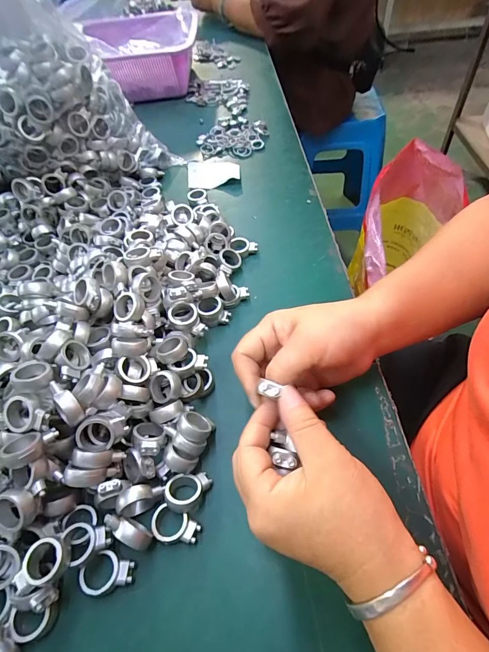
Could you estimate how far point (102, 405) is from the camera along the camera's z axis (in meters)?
0.253

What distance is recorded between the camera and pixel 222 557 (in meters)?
0.225

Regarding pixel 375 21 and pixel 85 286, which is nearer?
pixel 85 286

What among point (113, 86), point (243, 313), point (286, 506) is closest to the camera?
point (286, 506)

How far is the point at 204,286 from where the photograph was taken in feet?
1.122

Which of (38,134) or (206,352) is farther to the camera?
(38,134)

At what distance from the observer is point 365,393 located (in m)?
0.283

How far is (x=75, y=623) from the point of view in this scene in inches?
8.46

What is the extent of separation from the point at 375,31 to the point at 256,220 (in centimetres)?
79.5

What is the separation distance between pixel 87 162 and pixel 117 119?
0.238 feet

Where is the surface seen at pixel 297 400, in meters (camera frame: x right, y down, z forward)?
(0.033, 0.047, 0.210)

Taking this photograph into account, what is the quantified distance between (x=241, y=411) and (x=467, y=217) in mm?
258

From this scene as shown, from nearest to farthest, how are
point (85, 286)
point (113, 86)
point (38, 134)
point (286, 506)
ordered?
point (286, 506)
point (85, 286)
point (38, 134)
point (113, 86)

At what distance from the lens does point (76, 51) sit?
441 mm

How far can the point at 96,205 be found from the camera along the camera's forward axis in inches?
17.47

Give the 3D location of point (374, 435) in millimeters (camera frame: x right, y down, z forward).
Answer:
(102, 86, 262)

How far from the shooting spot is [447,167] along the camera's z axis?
591 mm

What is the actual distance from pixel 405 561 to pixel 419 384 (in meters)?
0.273

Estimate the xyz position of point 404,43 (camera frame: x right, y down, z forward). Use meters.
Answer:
(0.956, -1.671, 2.100)

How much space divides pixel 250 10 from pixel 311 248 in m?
0.655

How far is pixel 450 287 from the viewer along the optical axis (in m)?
0.267

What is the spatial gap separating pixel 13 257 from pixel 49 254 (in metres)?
0.037

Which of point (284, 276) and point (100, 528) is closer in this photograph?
point (100, 528)
